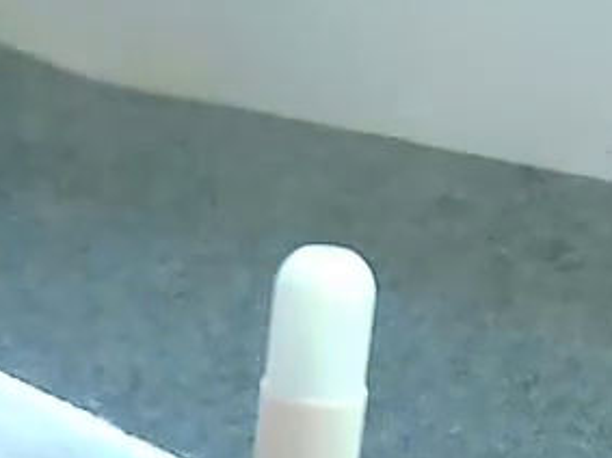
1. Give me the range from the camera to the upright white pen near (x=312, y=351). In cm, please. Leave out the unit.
11.3
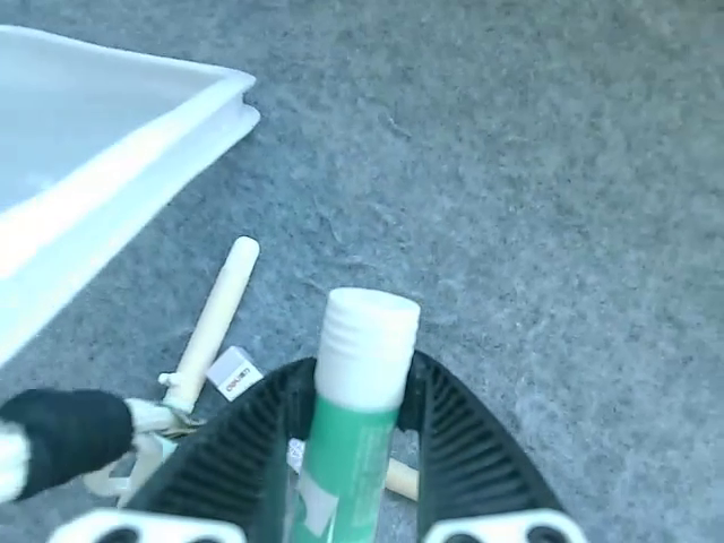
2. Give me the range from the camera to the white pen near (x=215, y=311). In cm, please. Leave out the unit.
21.1
